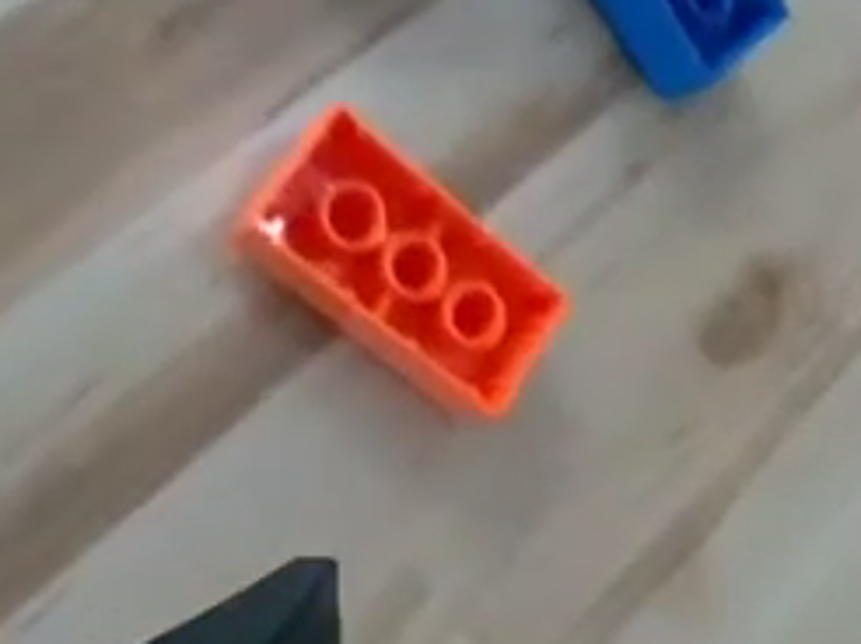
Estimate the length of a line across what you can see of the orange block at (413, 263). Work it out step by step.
Actual span ≈ 3.4 cm
Endpoints: (353, 335), (462, 207)
Span in pixels = sqrt((462 - 353)^2 + (335 - 207)^2) = 168 px
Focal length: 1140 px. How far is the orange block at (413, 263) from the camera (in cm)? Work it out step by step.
Distance = focal length * actual span / span in pixels = 1140 * 3.4 / 168 = 23.1 cm
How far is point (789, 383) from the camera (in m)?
0.297
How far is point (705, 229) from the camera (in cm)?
28.6
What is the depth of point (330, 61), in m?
0.242
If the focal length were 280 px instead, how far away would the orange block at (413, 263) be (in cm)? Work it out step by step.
Distance = focal length * actual span / span in pixels = 280 * 3.4 / 168 = 5.7 cm
